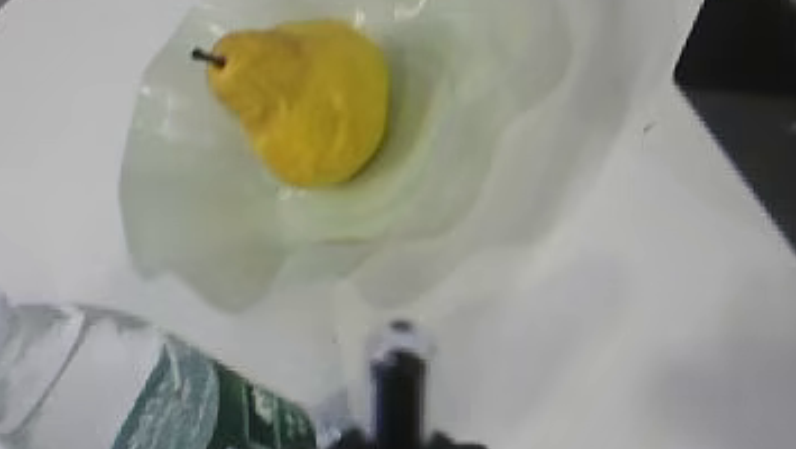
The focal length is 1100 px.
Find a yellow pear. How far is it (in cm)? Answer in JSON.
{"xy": [306, 86], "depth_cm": 46.0}
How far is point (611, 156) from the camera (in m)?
0.421
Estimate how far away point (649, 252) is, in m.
0.392
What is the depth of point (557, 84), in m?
0.454
